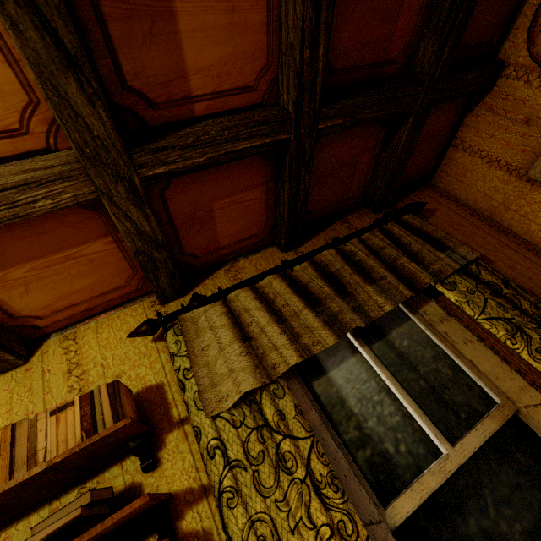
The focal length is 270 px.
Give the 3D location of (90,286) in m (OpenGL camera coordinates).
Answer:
(-0.94, -0.09, -1.40)

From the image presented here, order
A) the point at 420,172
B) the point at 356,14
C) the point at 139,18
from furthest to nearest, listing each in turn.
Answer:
the point at 420,172 → the point at 356,14 → the point at 139,18

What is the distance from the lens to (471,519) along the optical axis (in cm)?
106

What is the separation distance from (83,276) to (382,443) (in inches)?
63.9

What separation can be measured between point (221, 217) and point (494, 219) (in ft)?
6.93

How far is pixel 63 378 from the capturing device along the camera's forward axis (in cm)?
133

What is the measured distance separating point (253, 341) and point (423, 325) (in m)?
1.02

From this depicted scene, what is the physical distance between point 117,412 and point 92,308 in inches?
28.2

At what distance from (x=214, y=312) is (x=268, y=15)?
1.22 metres

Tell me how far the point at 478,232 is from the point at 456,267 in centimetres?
77

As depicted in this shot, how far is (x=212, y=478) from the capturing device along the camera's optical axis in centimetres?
98

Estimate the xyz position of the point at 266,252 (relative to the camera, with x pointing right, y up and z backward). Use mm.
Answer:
(-26, 126, -1877)

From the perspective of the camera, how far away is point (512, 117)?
1.79m

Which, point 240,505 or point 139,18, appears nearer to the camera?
point 139,18

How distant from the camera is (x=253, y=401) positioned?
1.12 meters

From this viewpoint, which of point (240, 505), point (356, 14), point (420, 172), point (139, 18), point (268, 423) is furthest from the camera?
point (420, 172)

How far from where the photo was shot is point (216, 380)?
114 centimetres

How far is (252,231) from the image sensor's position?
1.74 metres

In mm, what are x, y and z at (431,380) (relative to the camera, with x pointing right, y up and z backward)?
(833, -570, -1398)

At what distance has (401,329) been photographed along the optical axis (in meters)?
1.58

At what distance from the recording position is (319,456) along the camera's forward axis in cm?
102

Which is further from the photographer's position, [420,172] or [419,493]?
[420,172]
